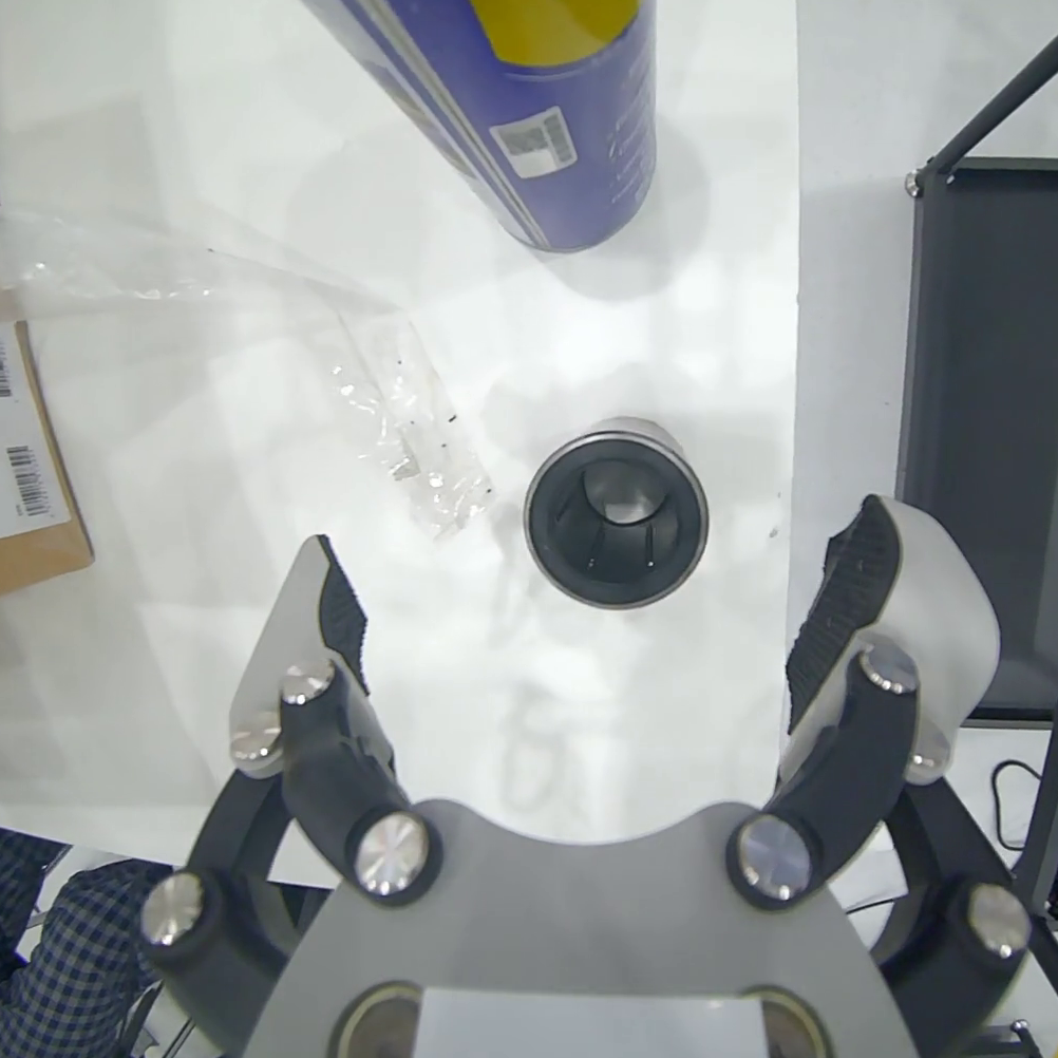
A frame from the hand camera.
From where this photo was taken, how far away is the short metal sleeve at <616, 526>? Answer in inches. Reply in plain English. The short metal sleeve at <616, 526> sits about 6.0in away.
Edge to edge, how wide is the short metal sleeve at <616, 526>? Answer in inches. Reply in plain English. It's about 2.0in across.
What distance is there between the short metal sleeve at <616, 526> and the blue spray can at <540, 99>? Answer in inches. Reply in plain English. It's about 4.1in.
